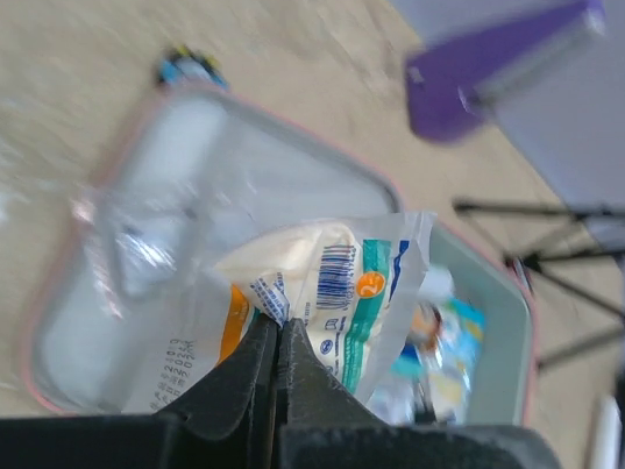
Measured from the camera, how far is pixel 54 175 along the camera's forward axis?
0.31 meters

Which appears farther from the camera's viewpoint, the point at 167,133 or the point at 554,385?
the point at 554,385

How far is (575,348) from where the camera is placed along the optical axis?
0.60 m

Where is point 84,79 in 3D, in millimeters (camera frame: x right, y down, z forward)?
(-166, -112, 327)

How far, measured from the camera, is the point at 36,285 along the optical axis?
0.29 m

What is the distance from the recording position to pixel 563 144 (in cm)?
71.7

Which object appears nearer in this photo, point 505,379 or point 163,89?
point 163,89

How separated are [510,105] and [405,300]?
0.63 metres

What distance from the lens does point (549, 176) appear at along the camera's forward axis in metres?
0.76

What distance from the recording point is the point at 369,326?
151 millimetres

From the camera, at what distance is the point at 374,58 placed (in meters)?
0.53

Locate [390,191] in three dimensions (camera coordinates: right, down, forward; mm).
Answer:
(66, -36, 387)

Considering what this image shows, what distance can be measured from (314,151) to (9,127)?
0.703 ft

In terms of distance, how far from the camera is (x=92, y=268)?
312 millimetres

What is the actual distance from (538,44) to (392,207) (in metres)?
0.24

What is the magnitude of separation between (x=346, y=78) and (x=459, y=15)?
0.21 m

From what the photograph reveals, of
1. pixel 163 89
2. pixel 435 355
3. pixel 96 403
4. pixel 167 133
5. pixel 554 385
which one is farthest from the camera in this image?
pixel 554 385

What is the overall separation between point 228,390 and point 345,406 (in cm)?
2.2

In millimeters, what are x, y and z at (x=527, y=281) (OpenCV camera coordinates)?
(301, 65, 635)

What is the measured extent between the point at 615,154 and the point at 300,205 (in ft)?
1.96

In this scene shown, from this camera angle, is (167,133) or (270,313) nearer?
(270,313)

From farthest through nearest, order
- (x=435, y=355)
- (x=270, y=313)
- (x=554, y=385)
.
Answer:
1. (x=554, y=385)
2. (x=435, y=355)
3. (x=270, y=313)

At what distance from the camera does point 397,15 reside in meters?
0.56
